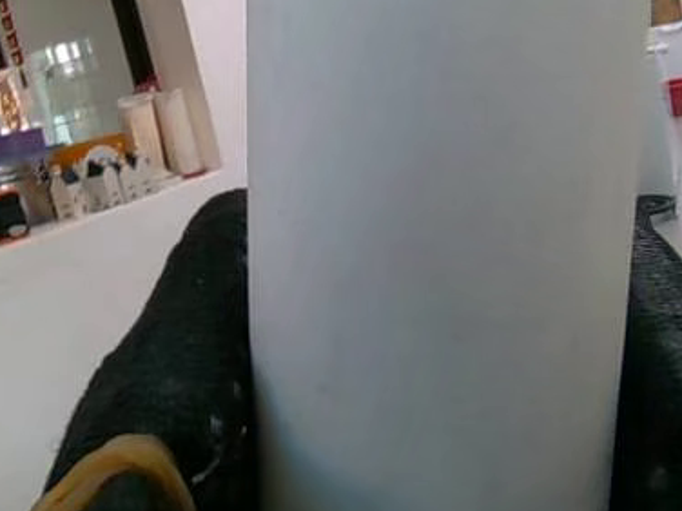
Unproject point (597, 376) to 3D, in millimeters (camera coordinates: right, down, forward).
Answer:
(21, 10, 60)

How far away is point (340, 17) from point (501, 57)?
0.041ft

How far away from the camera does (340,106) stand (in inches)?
2.14

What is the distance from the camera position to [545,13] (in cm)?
5.1

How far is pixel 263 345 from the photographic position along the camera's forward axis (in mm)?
62

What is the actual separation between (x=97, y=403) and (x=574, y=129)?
0.042 m

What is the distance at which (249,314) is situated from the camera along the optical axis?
0.215 feet

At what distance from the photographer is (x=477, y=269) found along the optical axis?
5.4 cm

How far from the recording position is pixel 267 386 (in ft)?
0.203

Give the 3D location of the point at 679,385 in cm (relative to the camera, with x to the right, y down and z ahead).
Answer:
(2.7, 1.0, 5.8)

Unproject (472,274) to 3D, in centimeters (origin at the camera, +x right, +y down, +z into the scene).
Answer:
(1.0, 0.1, 5.4)

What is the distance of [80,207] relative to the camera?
124.7 centimetres

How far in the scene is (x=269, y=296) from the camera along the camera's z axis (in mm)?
61

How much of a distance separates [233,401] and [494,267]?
2.3 cm

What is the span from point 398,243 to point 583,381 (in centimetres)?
1.9

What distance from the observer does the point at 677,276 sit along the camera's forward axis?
0.220 ft

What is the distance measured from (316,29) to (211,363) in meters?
0.028
